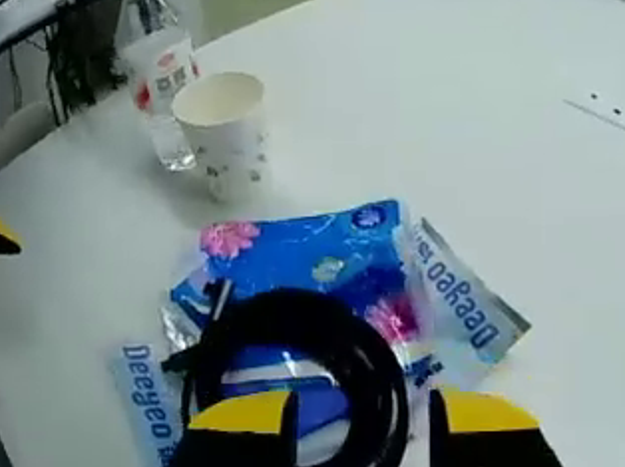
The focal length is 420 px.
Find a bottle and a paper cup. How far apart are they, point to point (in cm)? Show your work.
Bottle: pixel (154, 46), depth ≈ 26.2 cm
Paper cup: pixel (219, 106), depth ≈ 29.9 cm
Gap in the image plane ≈ 5.7 cm
Depth gap = 29.9 - 26.2 = 3.7 cm
Straight-line distance = √(gap in the image plane² + depth gap²) = √(5.7² + 3.7²) = 6.8 cm
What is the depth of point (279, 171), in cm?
33.6
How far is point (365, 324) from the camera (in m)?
0.195
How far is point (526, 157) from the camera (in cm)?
33.6
